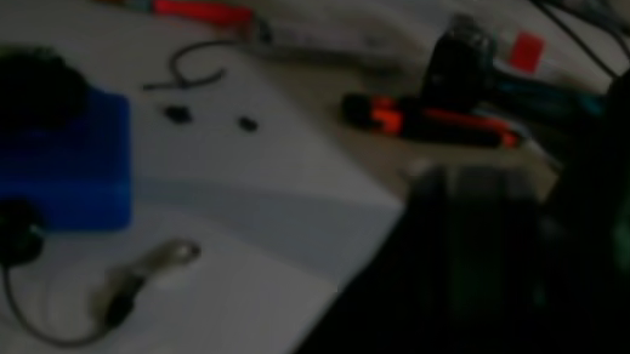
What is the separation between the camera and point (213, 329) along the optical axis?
37.3 cm

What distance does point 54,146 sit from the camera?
420 mm

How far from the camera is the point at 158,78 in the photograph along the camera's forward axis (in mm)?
580

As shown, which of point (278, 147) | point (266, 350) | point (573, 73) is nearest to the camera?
point (266, 350)

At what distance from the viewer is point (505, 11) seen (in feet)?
2.751

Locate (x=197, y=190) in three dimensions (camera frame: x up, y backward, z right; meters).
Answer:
(-0.011, -0.468, -0.071)

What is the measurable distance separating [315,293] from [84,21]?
35.5 cm

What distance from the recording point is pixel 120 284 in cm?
39.1

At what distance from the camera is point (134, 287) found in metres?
0.384

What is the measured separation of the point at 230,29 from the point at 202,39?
3.0 cm

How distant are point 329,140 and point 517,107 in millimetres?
185

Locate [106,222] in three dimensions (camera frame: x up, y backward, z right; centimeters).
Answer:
(-2.8, -41.2, -11.0)

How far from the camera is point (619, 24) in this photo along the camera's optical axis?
2.824ft

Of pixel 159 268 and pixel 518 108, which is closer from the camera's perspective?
pixel 159 268

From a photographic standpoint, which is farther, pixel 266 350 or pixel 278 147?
pixel 278 147

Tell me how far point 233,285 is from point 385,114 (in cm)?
21.9

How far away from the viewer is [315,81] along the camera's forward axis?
610 millimetres

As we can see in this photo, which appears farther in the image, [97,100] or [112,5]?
[112,5]

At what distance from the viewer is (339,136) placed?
1.799 ft

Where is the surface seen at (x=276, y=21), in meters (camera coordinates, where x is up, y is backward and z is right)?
(0.143, -0.677, -0.029)

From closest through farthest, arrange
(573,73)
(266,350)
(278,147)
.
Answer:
(266,350) < (278,147) < (573,73)

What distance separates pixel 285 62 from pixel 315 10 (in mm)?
131

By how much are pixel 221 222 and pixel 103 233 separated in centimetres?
6.5
